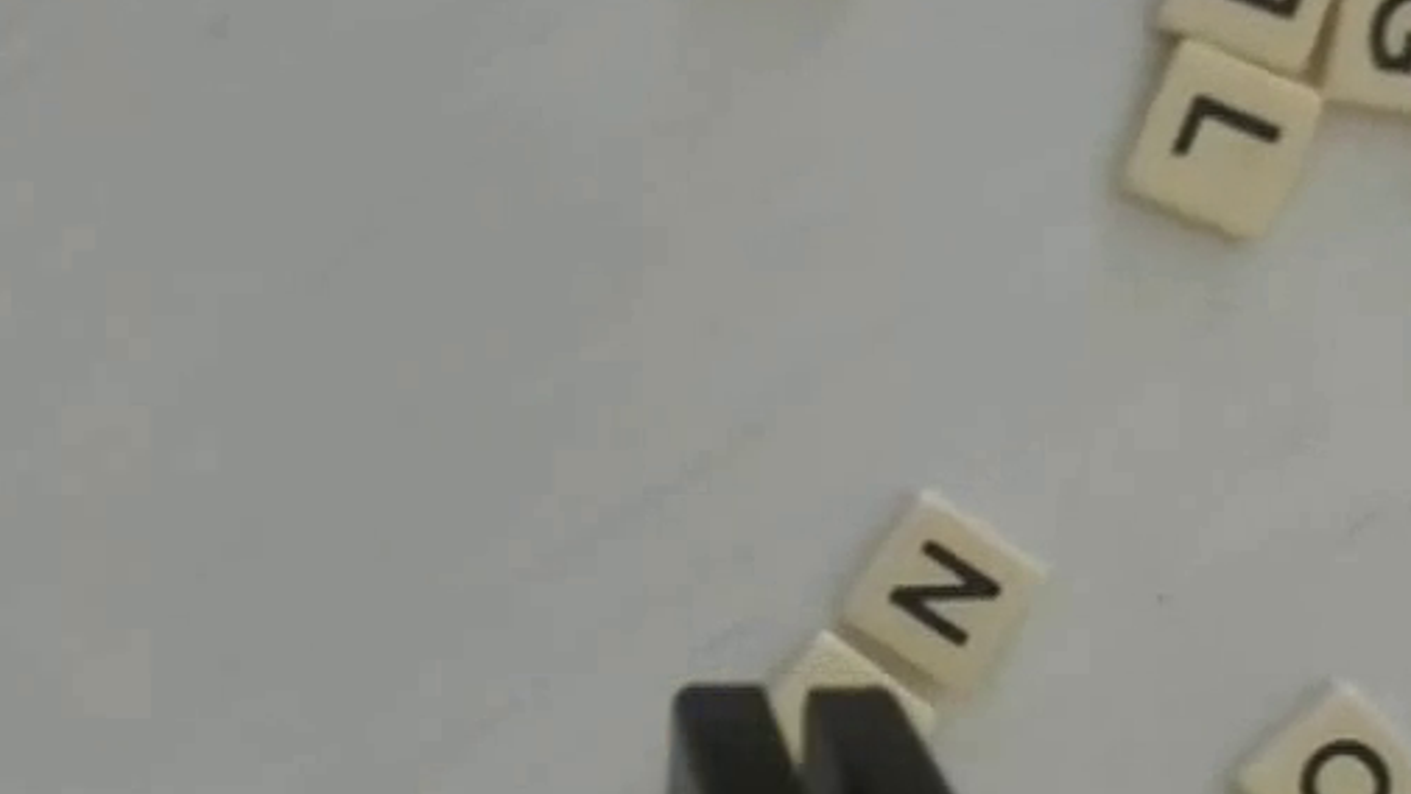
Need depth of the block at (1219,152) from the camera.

24.2 cm

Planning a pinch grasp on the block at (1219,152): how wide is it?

2.0 cm

